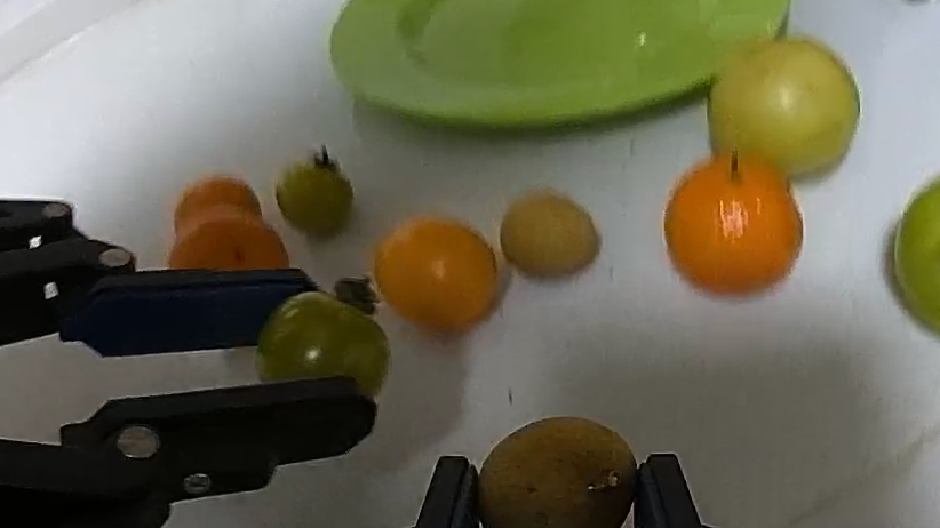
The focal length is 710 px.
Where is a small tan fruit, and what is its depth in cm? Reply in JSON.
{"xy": [548, 232], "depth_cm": 20.9}
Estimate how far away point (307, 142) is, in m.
0.296
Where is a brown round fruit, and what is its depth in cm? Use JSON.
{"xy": [558, 494], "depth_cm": 10.9}
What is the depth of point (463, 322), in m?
0.206
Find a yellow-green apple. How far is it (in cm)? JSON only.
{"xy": [786, 104], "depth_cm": 20.7}
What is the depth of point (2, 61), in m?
0.451
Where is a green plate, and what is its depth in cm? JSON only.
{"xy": [548, 21], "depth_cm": 32.4}
